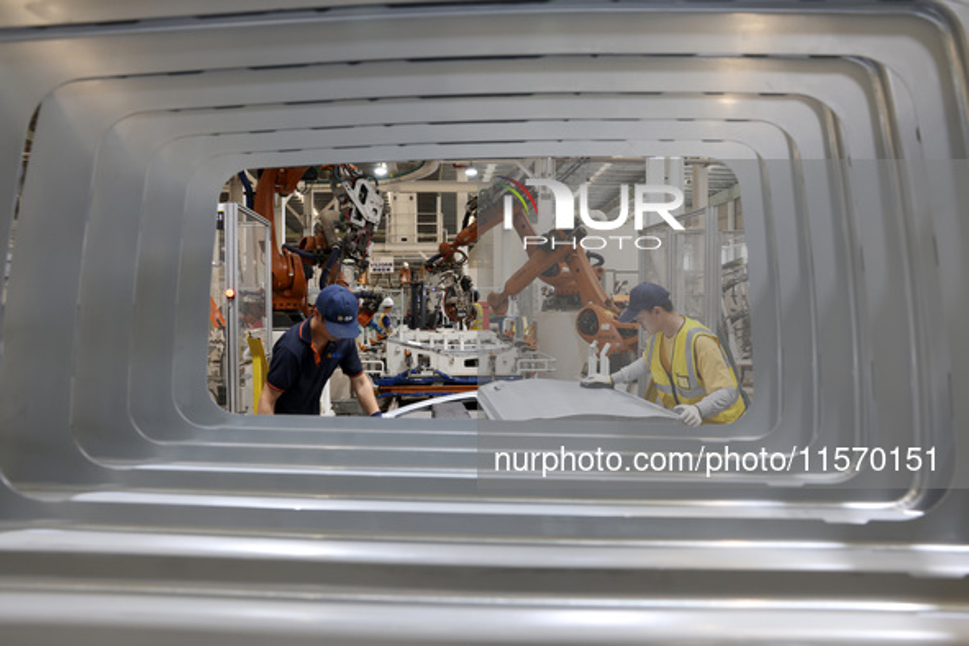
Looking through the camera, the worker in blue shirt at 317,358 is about 3.99 meters away.
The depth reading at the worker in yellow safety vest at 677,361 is 3.25 meters.
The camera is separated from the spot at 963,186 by 1.66 meters.
